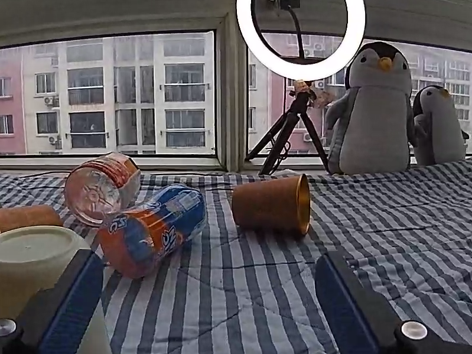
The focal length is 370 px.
Determine the physical width of the brown cup at (x=276, y=203). In cm, please.
6.0
Range to the brown cup at (x=276, y=203), in cm?
40.9
How far from the camera would you say the tripod is, in cm?
68.4
